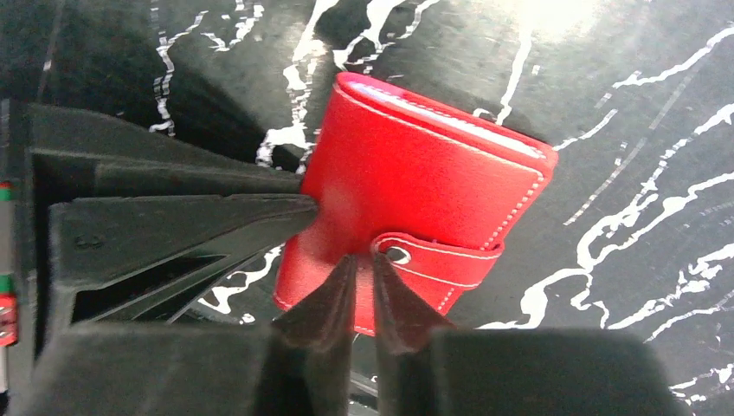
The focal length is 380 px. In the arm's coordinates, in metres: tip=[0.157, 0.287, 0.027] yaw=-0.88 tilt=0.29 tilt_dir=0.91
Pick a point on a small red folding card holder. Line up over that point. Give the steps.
Small red folding card holder: pixel (424, 181)
Where the gripper would land: (362, 260)
Error right in the picture ≈ 0.021 m
Error up in the picture ≈ 0.037 m
Picture right, in the arm's axes = (cos(yaw), sin(yaw)) = (cos(-0.88), sin(-0.88)) = (0.637, -0.771)
Picture up, in the arm's axes = (-sin(yaw), cos(yaw)) = (0.771, 0.637)
Move = error right × picture right + error up × picture up = 0.021 × (0.637, -0.771) + 0.037 × (0.771, 0.637) = (0.042, 0.007) m
Goal = tip + move = (0.157, 0.287) + (0.042, 0.007) = (0.199, 0.294) m
Length of the move = √(0.042² + 0.007²) = 0.043 m
Lined up before the move (within 0.02 m)? 0.043 ≥ 0.02, so no
